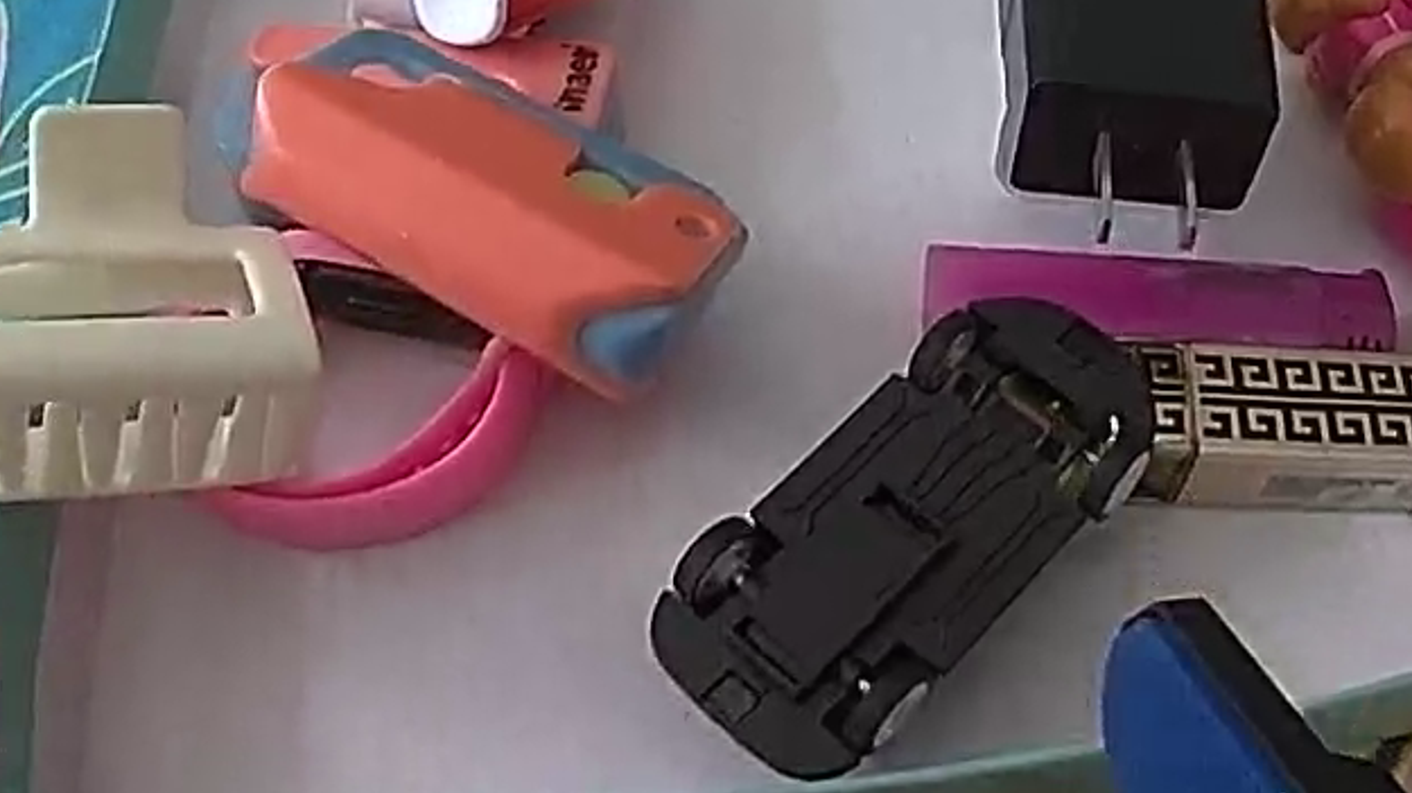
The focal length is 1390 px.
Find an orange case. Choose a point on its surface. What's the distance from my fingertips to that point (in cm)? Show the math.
Where the fingertips would meet: pixel (549, 604), depth ≈ 12.9 cm
Orange case: pixel (480, 231), depth ≈ 18.6 cm
Ahead = object depth - fingertip depth = 18.6 - 12.9 = 5.7 cm
Right of the fingertips ≈ -0.9 cm
Down from the fingertips ≈ -3.5 cm
Total distance = √(ahead² + right² + down²) = √(5.7² + (-0.9)² + (-3.5)²) = 6.7 cm
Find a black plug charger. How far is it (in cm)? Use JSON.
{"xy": [1135, 28], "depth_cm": 18.3}
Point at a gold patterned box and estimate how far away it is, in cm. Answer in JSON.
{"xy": [1361, 434], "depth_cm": 17.4}
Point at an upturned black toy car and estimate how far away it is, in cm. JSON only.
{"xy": [886, 547], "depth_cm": 16.4}
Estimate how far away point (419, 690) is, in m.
0.186
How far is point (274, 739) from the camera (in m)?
0.183
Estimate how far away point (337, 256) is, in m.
0.216
